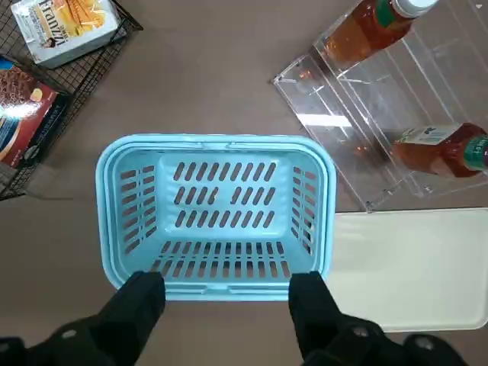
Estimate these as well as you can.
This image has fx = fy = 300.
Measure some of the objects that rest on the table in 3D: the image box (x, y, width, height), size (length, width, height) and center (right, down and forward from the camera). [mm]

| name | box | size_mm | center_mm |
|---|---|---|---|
| light blue plastic basket | [96, 134, 240, 166] | [317, 230, 181] | [-37, 39, 491] |

